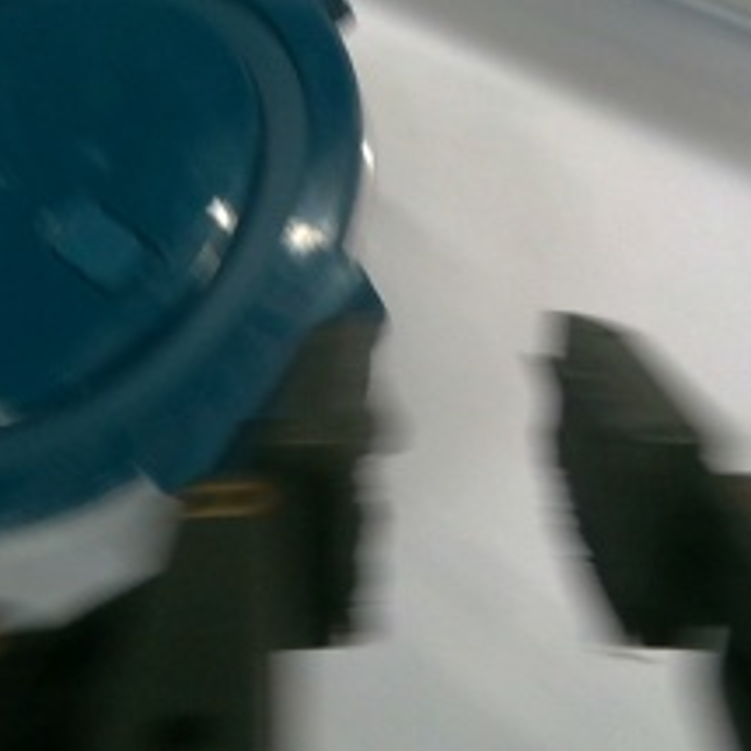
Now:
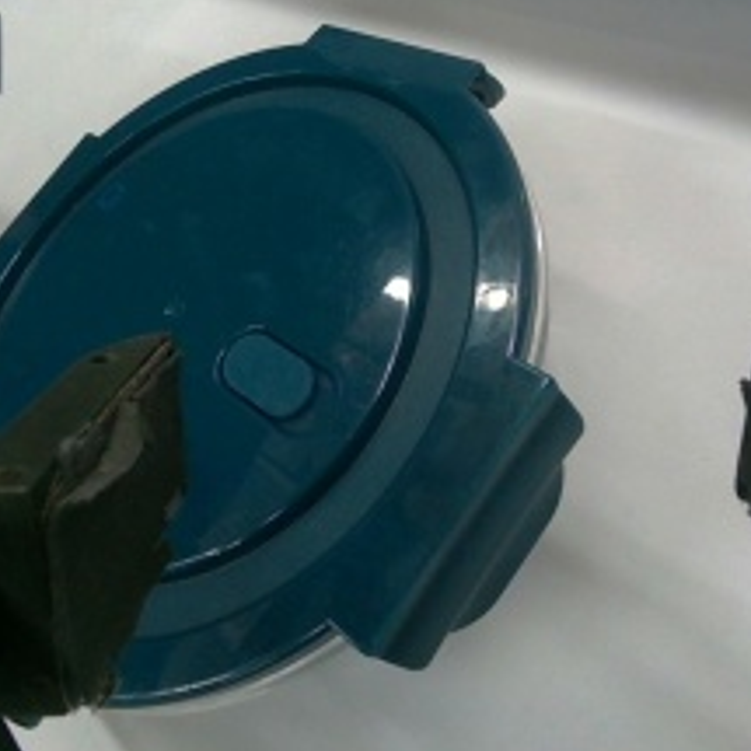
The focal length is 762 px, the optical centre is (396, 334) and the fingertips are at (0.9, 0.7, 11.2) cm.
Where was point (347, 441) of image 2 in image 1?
[167, 311]
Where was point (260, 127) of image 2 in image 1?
[111, 11]
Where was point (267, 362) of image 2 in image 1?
[92, 226]
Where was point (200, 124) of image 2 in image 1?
[48, 0]
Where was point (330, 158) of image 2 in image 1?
[179, 52]
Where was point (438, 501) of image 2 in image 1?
[250, 373]
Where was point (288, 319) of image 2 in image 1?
[119, 192]
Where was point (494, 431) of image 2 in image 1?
[307, 314]
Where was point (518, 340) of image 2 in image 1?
[337, 238]
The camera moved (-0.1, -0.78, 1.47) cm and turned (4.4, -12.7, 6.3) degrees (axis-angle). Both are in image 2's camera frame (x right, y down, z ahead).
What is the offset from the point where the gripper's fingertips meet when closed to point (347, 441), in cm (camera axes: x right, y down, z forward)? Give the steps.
In image 1: (167, 311)
Lens distortion: small
Corrected for the turn = (167, 311) rotated by (-4.4, 12.7, -6.3) degrees = (344, 385)
Shift in y = 385 - 441 = -56 px
Pixels from centre = 385 - 334 = 51 px
Depth = (focal length * move down - pixels from centre * move ahead) / shift = (762 * (-0.78) - 51 * 1.47) / (-56) = (-594.36 - 74.97) / (-56) = -669.33 / (-56) = 12.0 cm
Right of the camera = (x - centre x) * depth / focal length = (347 - 396) * 12.0 / 762 = -0.8 cm
Down from the camera = (y - centre y) * depth / focal length = (441 - 334) * 12.0 / 762 = 1.7 cm
From the fingertips = (right, down, depth) - fingertips = (-0.8, 1.7, 12.0) - (0.9, 0.7, 11.2) = (-1.7, 1.0, 0.8) cm
Would closing now pinch that exact spot? maybe
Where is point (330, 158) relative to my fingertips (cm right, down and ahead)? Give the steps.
In image 1: (179, 52)
Lens distortion: small, but the point shifts too little to triangulate reliably
Depth by eye ~ 15.8 cm
Right of the camera = (x - centre x) * depth / focal length = (330 - 396) * 15.8 / 762 = -1.4 cm
Down from the camera = (y - centre y) * depth / focal length = (158 - 334) * 15.8 / 762 = -3.6 cm
From the fingertips = (right, down, depth) - fingertips = (-1.4, -3.6, 15.8) - (0.9, 0.7, 11.2) = (-2.3, -4.3, 4.6) cm
Would closing now pinch that exact spot? no
